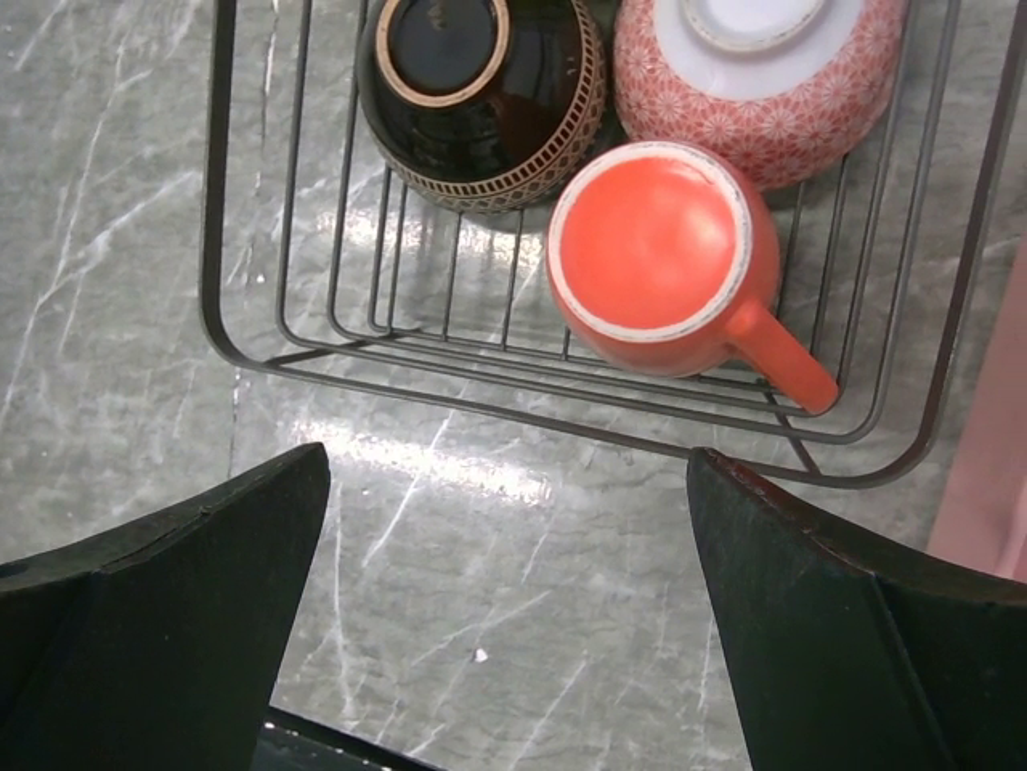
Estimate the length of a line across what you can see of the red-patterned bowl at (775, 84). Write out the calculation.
Actual size ≈ 10.3 cm
Edges: (617, 94), (891, 94)
Size in pixels = 891 − 617 = 274 px
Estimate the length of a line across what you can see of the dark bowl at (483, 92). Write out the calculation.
Actual size ≈ 10.1 cm
Edges: (363, 106), (604, 106)
Size in pixels = 604 − 363 = 241 px
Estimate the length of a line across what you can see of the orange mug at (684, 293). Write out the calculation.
Actual size ≈ 6.3 cm
Edges: (577, 335), (779, 257)
Size in pixels = √((779 − 577)² + (335 − 257)²) = 217 px
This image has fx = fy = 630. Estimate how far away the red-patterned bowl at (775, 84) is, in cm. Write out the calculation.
Depth = focal length × actual size ÷ size in pixels = 630 × 10.3 ÷ 274 = 23.7 cm
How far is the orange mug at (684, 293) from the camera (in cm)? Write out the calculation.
Depth = focal length × actual size ÷ size in pixels = 630 × 6.3 ÷ 217 = 18.3 cm
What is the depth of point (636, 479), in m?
0.311
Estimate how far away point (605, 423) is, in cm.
31.3
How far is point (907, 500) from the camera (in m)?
0.278
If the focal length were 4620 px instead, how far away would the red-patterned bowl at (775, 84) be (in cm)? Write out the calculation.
Depth = focal length × actual size ÷ size in pixels = 4620 × 10.3 ÷ 274 = 173.7 cm
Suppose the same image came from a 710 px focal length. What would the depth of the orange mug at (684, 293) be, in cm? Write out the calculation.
Depth = focal length × actual size ÷ size in pixels = 710 × 6.3 ÷ 217 = 20.6 cm
